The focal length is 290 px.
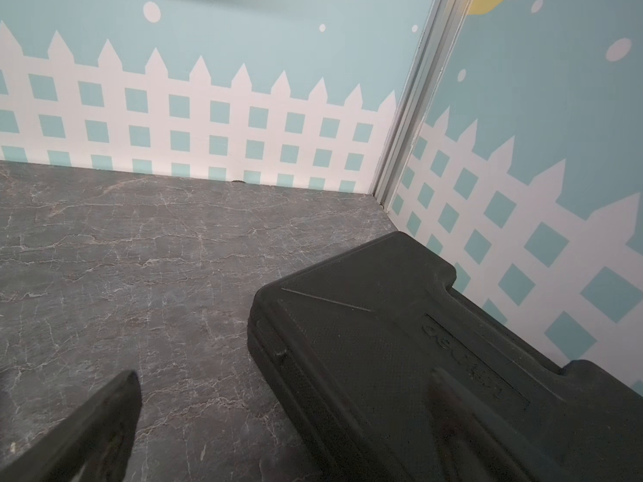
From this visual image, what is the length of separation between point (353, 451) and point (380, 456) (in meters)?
0.015

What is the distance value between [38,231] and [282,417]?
0.305 meters

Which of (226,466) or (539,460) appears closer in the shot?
(539,460)

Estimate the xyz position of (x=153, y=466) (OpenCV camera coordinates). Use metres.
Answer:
(-0.098, 0.122, 0.163)

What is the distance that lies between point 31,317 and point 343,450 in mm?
249

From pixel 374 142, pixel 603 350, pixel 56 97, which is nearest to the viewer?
pixel 603 350

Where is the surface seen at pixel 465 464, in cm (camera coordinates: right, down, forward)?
(3.9, 5.7, 8.9)

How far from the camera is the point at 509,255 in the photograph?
36.8 centimetres

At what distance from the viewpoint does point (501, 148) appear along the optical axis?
377 millimetres

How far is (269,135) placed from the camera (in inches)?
19.36

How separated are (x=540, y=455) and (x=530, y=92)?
38.0 centimetres

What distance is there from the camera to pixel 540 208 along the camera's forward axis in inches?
13.21

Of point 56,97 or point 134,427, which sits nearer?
point 134,427

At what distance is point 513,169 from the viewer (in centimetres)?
36.4

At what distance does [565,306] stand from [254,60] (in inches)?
18.42

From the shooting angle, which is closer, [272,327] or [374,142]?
[272,327]

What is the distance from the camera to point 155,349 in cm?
21.4

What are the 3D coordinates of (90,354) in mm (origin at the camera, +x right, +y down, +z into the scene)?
(-171, 78, 197)

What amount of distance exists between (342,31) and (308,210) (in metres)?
0.255

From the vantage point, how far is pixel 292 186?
21.98 inches

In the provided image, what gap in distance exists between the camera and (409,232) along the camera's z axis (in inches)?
21.47

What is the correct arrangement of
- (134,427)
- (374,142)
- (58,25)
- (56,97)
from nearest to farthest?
(134,427)
(58,25)
(56,97)
(374,142)

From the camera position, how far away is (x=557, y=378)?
0.218m
